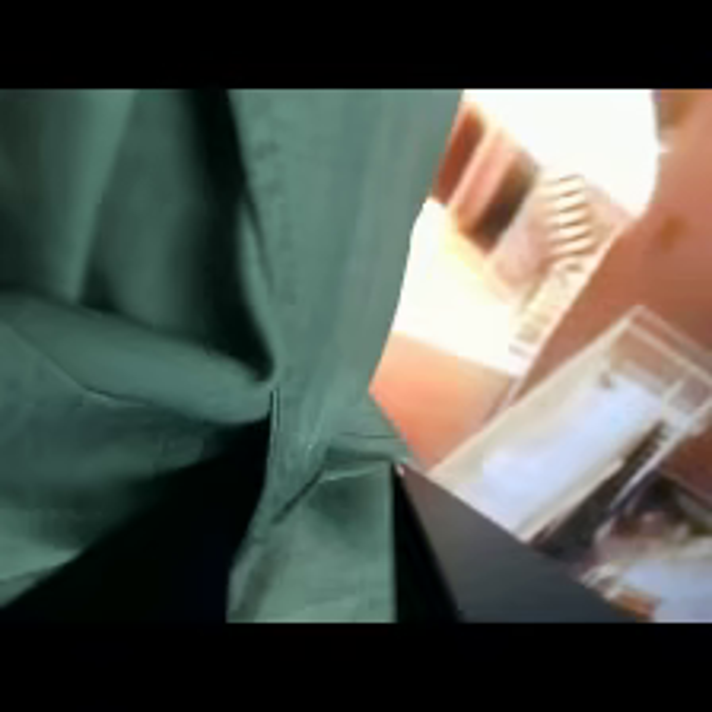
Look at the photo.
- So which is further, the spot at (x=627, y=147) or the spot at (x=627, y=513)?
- The spot at (x=627, y=513).
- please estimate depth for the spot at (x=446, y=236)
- ~14.4 centimeters.
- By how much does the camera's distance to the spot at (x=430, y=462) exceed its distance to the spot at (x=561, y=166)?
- ~2.8 centimeters.
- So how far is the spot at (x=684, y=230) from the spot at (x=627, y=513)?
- ~7.1 centimeters.
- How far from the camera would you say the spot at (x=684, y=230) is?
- ~14.8 centimeters.
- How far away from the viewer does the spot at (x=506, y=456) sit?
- ~17.0 centimeters.
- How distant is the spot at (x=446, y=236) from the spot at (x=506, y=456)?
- ~5.6 centimeters.
